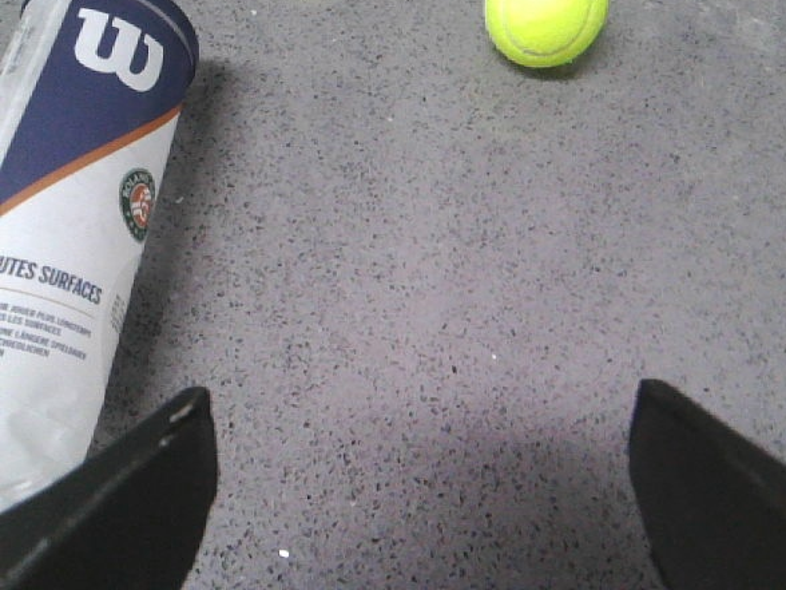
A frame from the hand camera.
Q: Tell me the sideways offset of the can relative to the end effector. In inches, please. Reply in plain English.
A: Maybe 5.3 inches to the left.
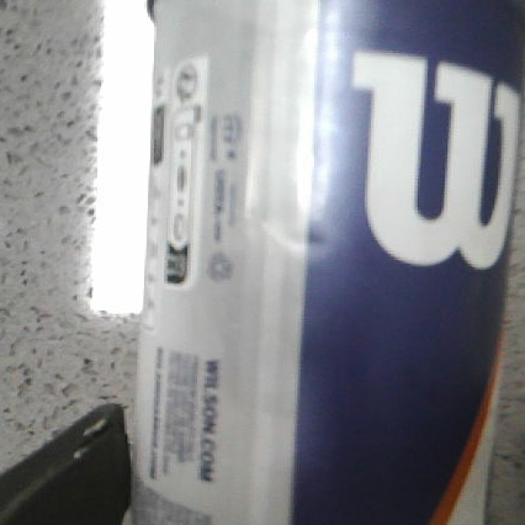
Q: Tell me the sideways offset of the can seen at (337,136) relative to the end effector. In inches, please. Reply in plain English.
A: Maybe 0.1 inches to the left.
